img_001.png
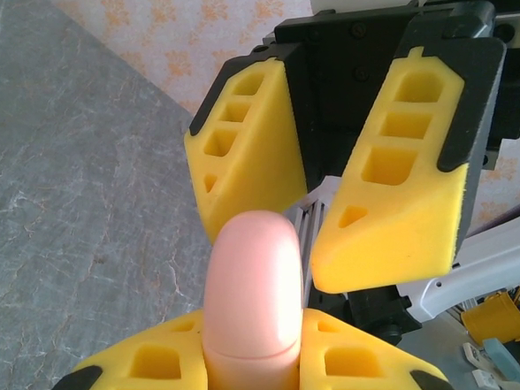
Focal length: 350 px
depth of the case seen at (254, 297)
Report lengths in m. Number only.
0.063
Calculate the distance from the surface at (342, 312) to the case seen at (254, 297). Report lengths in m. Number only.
0.439
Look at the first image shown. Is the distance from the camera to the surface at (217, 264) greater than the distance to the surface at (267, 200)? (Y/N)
N
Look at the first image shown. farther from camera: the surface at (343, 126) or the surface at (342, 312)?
surface at (342, 312)
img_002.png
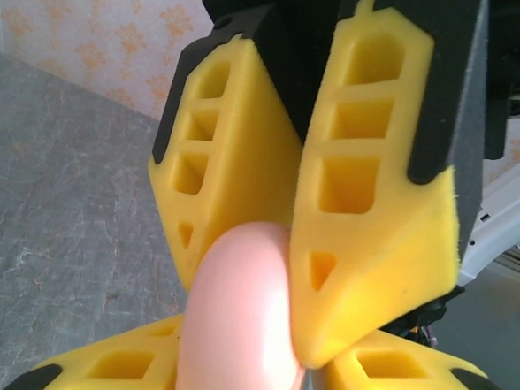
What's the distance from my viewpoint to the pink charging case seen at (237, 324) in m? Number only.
0.056
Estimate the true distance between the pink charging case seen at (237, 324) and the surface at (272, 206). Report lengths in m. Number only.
0.045
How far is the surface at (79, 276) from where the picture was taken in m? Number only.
0.359
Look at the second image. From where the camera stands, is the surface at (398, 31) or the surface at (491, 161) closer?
surface at (398, 31)
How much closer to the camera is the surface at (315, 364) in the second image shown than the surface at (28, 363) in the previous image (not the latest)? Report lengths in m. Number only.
0.206
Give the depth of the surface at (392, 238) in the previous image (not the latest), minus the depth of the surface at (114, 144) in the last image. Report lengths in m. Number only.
-0.459
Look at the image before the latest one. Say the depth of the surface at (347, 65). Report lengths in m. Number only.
0.131
